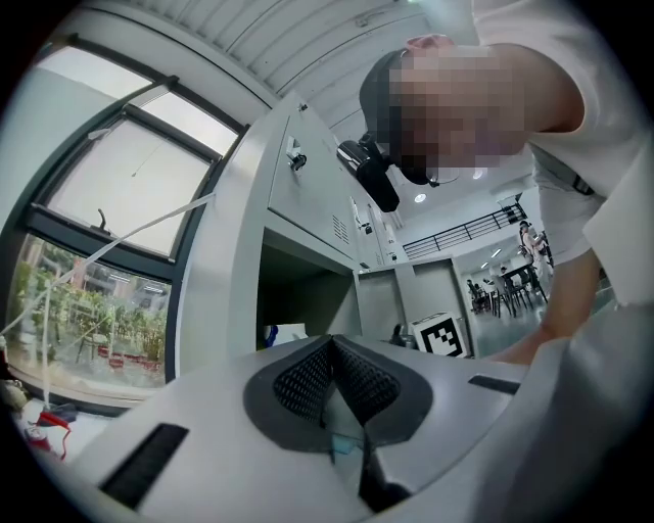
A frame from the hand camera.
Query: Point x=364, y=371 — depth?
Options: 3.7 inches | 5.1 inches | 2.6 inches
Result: 2.6 inches
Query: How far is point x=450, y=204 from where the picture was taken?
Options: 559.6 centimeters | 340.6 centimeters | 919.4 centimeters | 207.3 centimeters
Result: 559.6 centimeters
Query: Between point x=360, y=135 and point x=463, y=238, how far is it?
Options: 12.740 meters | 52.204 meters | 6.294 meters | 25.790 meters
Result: 6.294 meters
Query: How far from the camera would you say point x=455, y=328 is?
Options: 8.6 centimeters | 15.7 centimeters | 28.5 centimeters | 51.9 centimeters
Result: 15.7 centimeters
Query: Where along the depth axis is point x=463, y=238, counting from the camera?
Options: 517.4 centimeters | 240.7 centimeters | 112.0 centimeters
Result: 517.4 centimeters
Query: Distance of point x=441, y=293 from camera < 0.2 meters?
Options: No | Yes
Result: No
